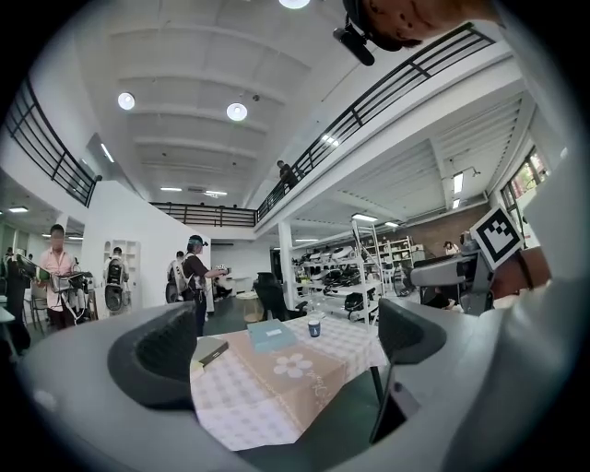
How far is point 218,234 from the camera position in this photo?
4827 millimetres

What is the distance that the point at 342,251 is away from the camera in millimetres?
2226

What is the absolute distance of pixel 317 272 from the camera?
3028 mm

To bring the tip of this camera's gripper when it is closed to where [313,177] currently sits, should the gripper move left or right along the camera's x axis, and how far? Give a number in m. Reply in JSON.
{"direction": "right", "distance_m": 0.328}

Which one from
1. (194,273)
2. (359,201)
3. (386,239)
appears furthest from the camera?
(386,239)

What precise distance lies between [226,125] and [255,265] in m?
5.858

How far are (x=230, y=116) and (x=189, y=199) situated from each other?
652.7 cm

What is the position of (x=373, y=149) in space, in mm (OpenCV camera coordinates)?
(1009, -1094, 1478)

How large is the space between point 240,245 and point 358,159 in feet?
18.662

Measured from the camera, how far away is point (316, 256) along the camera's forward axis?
2732 millimetres

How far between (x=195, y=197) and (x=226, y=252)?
4.513 metres

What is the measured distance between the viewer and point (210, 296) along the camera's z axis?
3.140m

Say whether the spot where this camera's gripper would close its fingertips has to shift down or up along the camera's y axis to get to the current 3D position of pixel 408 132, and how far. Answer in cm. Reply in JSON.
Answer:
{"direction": "up", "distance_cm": 121.8}

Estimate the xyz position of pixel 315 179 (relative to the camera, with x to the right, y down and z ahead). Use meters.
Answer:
(0.372, -1.002, 2.377)

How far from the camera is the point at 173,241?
2.833 meters

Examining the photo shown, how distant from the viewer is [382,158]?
4.905 feet

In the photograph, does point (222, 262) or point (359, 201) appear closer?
point (359, 201)

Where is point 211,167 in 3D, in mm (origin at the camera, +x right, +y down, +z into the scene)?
(-3985, -3249, 5690)

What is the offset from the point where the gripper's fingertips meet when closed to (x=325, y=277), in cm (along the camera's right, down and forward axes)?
(56.7, 74.6, 238.3)

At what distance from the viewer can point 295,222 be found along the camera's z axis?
4349 millimetres

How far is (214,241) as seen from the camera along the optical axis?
212.85 inches

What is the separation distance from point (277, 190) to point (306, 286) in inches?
121.67

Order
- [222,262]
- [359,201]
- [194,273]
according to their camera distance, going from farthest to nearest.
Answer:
[222,262] → [359,201] → [194,273]

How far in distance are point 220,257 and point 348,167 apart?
565.8 cm

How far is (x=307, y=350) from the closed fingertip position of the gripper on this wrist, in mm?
756

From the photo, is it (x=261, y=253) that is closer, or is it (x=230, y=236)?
(x=230, y=236)

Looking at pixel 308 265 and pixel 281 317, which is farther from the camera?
pixel 308 265
